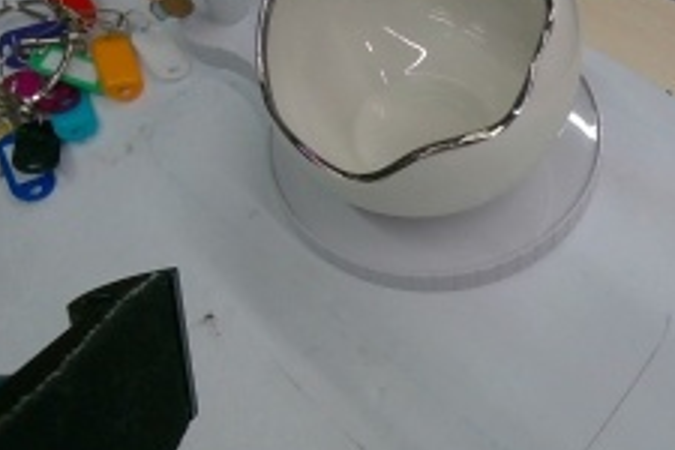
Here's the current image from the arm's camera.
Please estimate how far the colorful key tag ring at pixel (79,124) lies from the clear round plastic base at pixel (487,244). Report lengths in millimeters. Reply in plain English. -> The actual distance between the colorful key tag ring at pixel (79,124) and the clear round plastic base at pixel (487,244) is close to 232 mm.
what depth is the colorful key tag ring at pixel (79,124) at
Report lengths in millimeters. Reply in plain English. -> Relative to the camera, the colorful key tag ring at pixel (79,124) sits at a depth of 350 mm.
